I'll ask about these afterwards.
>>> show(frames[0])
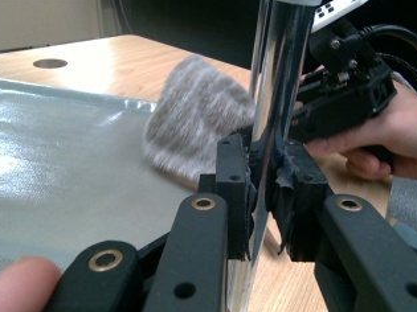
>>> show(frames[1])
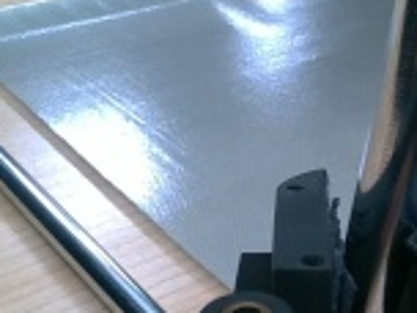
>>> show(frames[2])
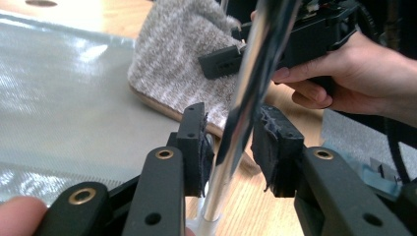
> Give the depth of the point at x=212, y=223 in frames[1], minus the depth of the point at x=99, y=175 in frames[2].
5 centimetres
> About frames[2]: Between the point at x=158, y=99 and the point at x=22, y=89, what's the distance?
13 centimetres
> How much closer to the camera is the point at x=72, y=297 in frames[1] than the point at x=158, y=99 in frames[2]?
3 centimetres
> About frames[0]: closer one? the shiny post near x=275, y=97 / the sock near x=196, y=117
the shiny post
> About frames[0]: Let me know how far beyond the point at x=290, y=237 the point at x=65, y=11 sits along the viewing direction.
155 centimetres
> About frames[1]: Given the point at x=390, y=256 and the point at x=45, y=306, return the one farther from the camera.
the point at x=45, y=306
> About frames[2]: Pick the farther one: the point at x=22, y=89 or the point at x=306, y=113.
the point at x=306, y=113
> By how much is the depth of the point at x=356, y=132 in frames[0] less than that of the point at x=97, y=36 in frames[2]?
10 centimetres
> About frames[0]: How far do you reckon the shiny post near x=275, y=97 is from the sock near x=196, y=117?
17 centimetres
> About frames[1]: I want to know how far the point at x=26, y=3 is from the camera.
33 centimetres
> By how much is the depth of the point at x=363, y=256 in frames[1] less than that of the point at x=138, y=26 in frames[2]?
31 centimetres
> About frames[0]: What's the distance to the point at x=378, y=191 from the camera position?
28 centimetres
